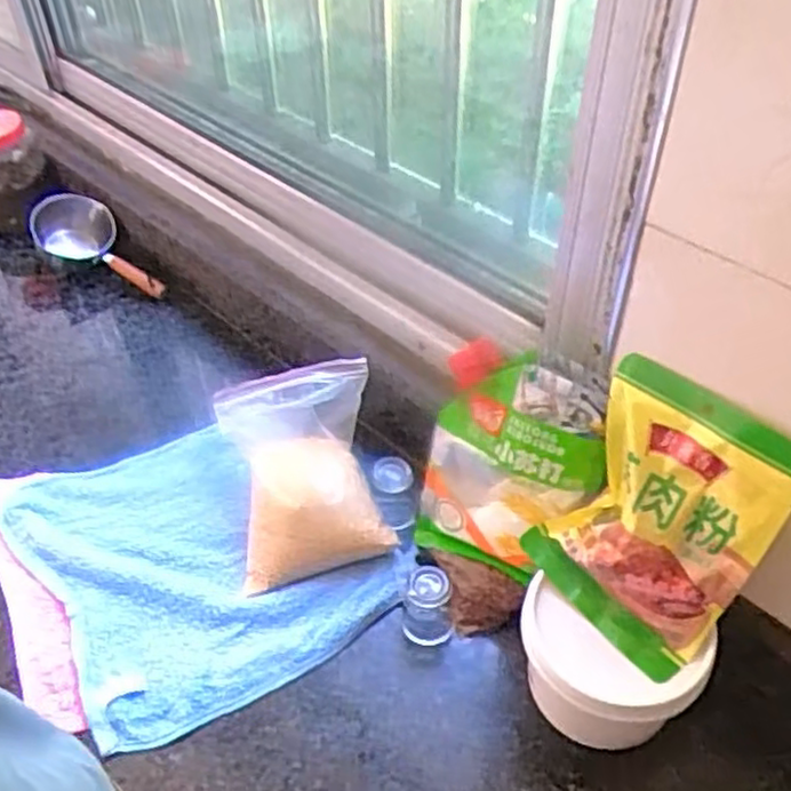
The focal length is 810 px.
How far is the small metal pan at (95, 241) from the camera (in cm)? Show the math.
Edge pixels: (29, 231), (164, 286)
Physical size ≈ 18.1 cm
Size in pixels = √((164 − 29)² + (286 − 231)²) = 146 px
Depth = focal length × physical size / size in pixels = 810 × 18.1 / 146 = 100.4 cm
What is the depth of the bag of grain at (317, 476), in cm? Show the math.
Edge pixels: (288, 370), (323, 573)
Physical size ≈ 18.3 cm
Size in pixels = √((323 − 288)² + (573 − 370)²) = 206 px
Depth = focal length × physical size / size in pixels = 810 × 18.3 / 206 = 72.0 cm
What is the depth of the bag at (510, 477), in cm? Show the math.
Edge pixels: (535, 355), (483, 564)
Physical size ≈ 16.8 cm
Size in pixels = √((535 − 483)² + (564 − 355)²) = 215 px
Depth = focal length × physical size / size in pixels = 810 × 16.8 / 215 = 63.3 cm
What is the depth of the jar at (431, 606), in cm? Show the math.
Edge pixels: (428, 565), (427, 647)
Physical size ≈ 6.6 cm
Size in pixels = √((428 − 427)² + (647 − 565)²) = 82 px
Depth = focal length × physical size / size in pixels = 810 × 6.6 / 82 = 65.2 cm
